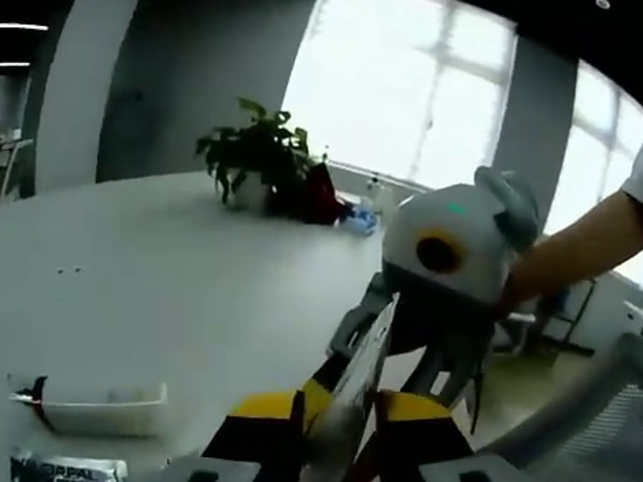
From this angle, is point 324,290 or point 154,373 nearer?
point 154,373

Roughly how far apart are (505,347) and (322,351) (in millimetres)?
1282

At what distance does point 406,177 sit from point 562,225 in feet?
5.03

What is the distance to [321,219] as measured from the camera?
975 millimetres

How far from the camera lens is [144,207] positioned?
70.2 centimetres

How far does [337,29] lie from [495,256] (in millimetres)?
2661

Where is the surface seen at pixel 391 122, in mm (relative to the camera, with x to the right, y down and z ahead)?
(552, -966, 2166)

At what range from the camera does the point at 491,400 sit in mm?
1354

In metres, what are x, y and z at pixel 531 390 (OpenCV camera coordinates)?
(1.474, 1.039, 1.442)

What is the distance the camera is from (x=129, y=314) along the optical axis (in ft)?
1.00

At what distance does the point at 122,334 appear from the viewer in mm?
269

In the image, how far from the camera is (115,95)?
2.56 metres

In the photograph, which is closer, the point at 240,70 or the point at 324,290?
the point at 324,290

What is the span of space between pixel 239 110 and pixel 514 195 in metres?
2.66

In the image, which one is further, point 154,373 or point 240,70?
point 240,70

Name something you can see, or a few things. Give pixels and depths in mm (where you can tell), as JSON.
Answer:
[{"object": "potted plant", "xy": [259, 158], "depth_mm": 834}, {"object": "white table", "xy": [125, 288], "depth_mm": 353}, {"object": "grey mesh chair", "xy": [605, 432]}]

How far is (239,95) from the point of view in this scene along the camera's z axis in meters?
2.33

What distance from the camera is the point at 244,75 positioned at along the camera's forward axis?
2.27 meters
